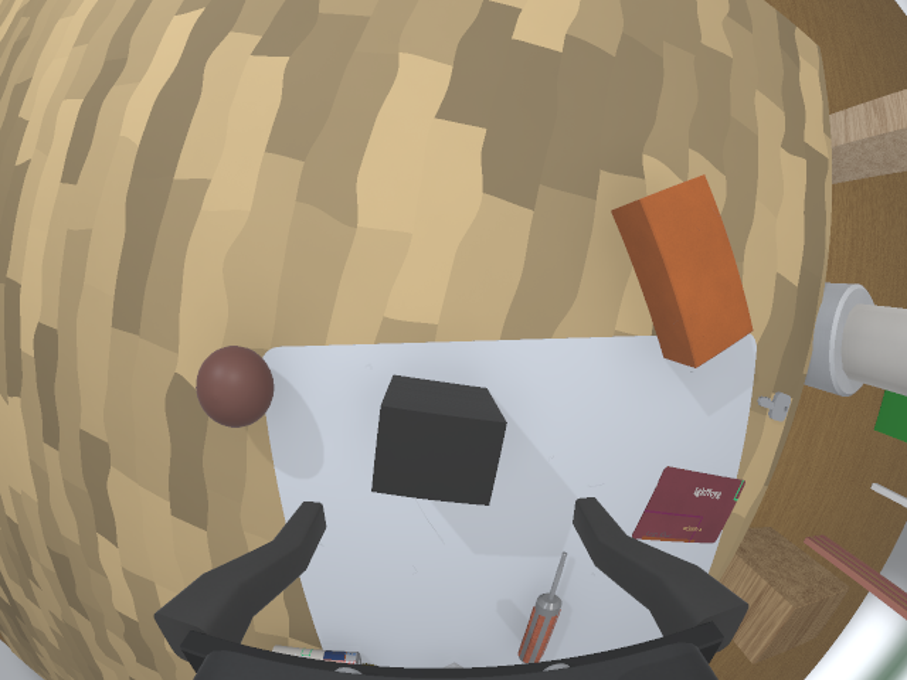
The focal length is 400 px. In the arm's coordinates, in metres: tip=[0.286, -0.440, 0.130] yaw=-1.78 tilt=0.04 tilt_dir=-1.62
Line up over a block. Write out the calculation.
Block: pixel (438, 441)
Spot straight below the gripper: (444, 471)
Gap right in the picture ≈ -0.003 m
Gap up in the picture ≈ 0.013 m
Picture right, in the arm's axes = (cos(yaw), sin(yaw)) = (cos(-1.78), sin(-1.78)) = (-0.208, -0.978)
Picture up, in the arm's axes = (-sin(yaw), cos(yaw)) = (0.978, -0.208)
Move = gap right · picture right + gap up · picture up = -0.003 · (-0.208, -0.978) + 0.013 · (0.978, -0.208) = (0.013, 0.000) m
Target = tip + move = (0.286, -0.440) + (0.013, 0.000) = (0.299, -0.440) m
Distance to move = √(0.013² + 0.000²) = 0.013 m
Lined up before moving (within 0.02 m)? 0.013 < 0.02, so yes
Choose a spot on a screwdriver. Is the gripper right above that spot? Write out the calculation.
Screwdriver: pixel (542, 622)
Spot straight below the gripper: (444, 471)
Gap right in the picture ≈ 0.061 m
Gap up in the picture ≈ -0.137 m
Picture right, in the arm's axes = (cos(yaw), sin(yaw)) = (cos(-1.78), sin(-1.78)) = (-0.208, -0.978)
Picture up, in the arm's axes = (-sin(yaw), cos(yaw)) = (0.978, -0.208)
Move = gap right · picture right + gap up · picture up = 0.061 · (-0.208, -0.978) + (-0.137) · (0.978, -0.208) = (-0.147, -0.031) m
Target = tip + move = (0.286, -0.440) + (-0.147, -0.031) = (0.139, -0.471) m
Distance to move = √((-0.147)² + (-0.031)²) = 0.150 m
Lined up (within 0.02 m)? 0.150 ≥ 0.02, so no
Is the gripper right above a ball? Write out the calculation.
Ball: pixel (234, 387)
Spot straight below the gripper: (444, 471)
Gap right in the picture ≈ -0.091 m
Gap up in the picture ≈ 0.030 m
Picture right, in the arm's axes = (cos(yaw), sin(yaw)) = (cos(-1.78), sin(-1.78)) = (-0.208, -0.978)
Picture up, in the arm's axes = (-sin(yaw), cos(yaw)) = (0.978, -0.208)
Move = gap right · picture right + gap up · picture up = -0.091 · (-0.208, -0.978) + 0.030 · (0.978, -0.208) = (0.048, 0.083) m
Target = tip + move = (0.286, -0.440) + (0.048, 0.083) = (0.334, -0.357) m
Distance to move = √(0.048² + 0.083²) = 0.096 m
Lined up (within 0.02 m)? 0.096 ≥ 0.02, so no
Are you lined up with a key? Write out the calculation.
Key: pixel (775, 405)
Spot straight below the gripper: (444, 471)
Gap right in the picture ≈ 0.233 m
Gap up in the picture ≈ -0.006 m (measured in the arm's xy plane; from this camera angle, the point appears above the landing spot)
Picture right, in the arm's axes = (cos(yaw), sin(yaw)) = (cos(-1.78), sin(-1.78)) = (-0.208, -0.978)
Picture up, in the arm's axes = (-sin(yaw), cos(yaw)) = (0.978, -0.208)
Move = gap right · picture right + gap up · picture up = 0.233 · (-0.208, -0.978) + (-0.006) · (0.978, -0.208) = (-0.054, -0.227) m
Target = tip + move = (0.286, -0.440) + (-0.054, -0.227) = (0.232, -0.667) m
Distance to move = √((-0.054)² + (-0.227)²) = 0.233 m
Lined up (within 0.02 m)? 0.233 ≥ 0.02, so no
